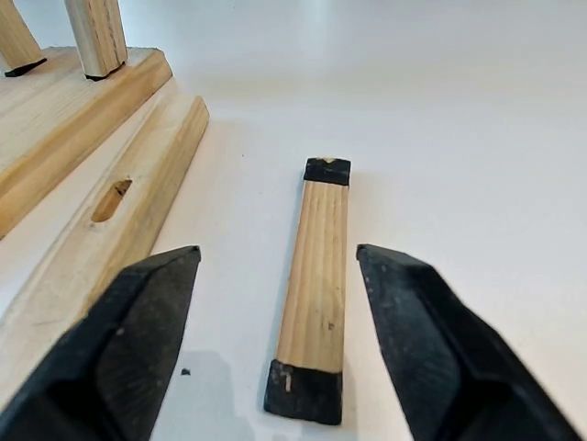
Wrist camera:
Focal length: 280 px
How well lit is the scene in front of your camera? The scene is brightly and fairly evenly lit, with only soft shadows.
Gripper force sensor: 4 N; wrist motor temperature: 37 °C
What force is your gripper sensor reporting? 4 N
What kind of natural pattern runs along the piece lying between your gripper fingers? Lengthwise wood grain
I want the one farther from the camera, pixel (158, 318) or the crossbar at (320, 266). crossbar at (320, 266)
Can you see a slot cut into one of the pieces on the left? Yes, there is a slot.
